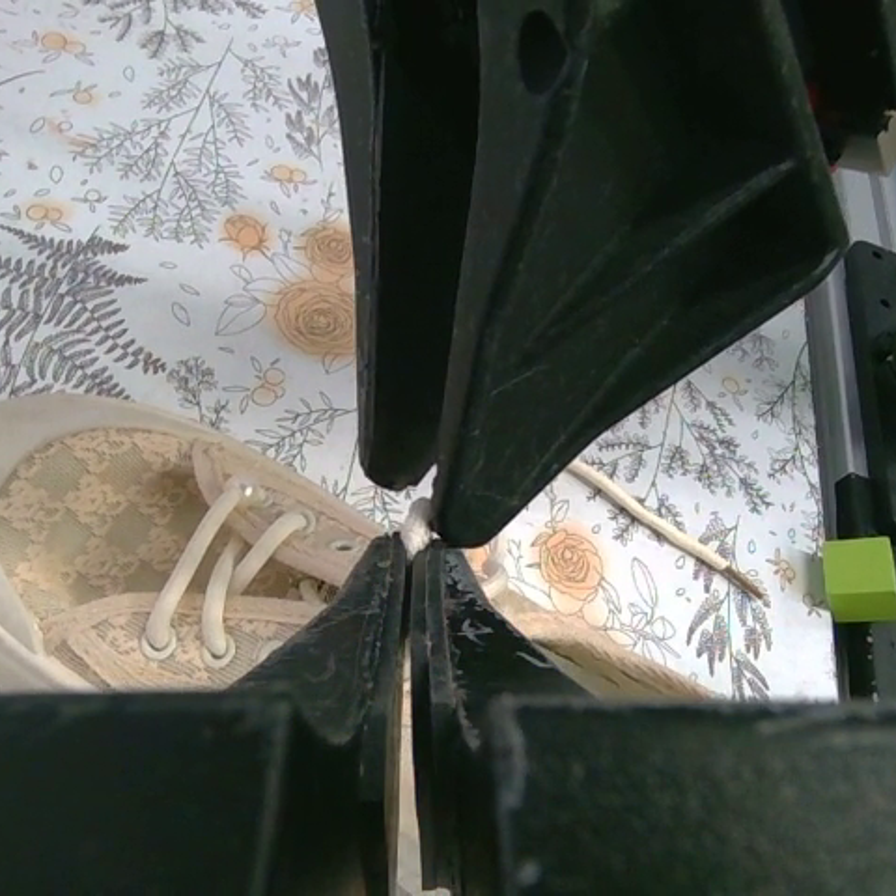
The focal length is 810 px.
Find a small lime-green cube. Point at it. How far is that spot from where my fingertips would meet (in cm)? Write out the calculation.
Where the fingertips would meet: at (419, 557), depth ≈ 14.9 cm
Small lime-green cube: at (859, 559), depth ≈ 32.3 cm
Ahead = object depth − fingertip depth = 32.3 − 14.9 = 17.4 cm
Right of the fingertips ≈ 17.6 cm
Down from the fingertips ≈ 2.3 cm
Distance = √(ahead² + right² + down²) = √(17.4² + 17.6² + 2.3²) = 24.9 cm
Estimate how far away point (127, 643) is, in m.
0.20
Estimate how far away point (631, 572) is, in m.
0.31
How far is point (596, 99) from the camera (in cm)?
9.9
